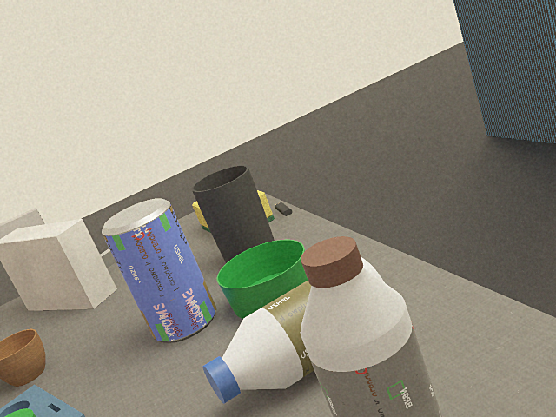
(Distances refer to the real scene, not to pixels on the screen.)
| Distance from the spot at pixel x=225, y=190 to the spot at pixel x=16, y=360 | 26 centimetres |
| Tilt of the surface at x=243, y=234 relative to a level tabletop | 88° |
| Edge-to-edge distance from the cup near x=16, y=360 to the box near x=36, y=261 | 9 centimetres |
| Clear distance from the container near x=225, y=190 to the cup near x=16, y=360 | 20 centimetres |
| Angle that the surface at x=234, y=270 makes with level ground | 85° |
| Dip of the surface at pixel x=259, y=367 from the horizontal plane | 77° |
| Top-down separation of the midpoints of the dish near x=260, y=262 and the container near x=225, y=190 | 12 centimetres |
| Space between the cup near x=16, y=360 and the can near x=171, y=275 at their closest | 11 centimetres |
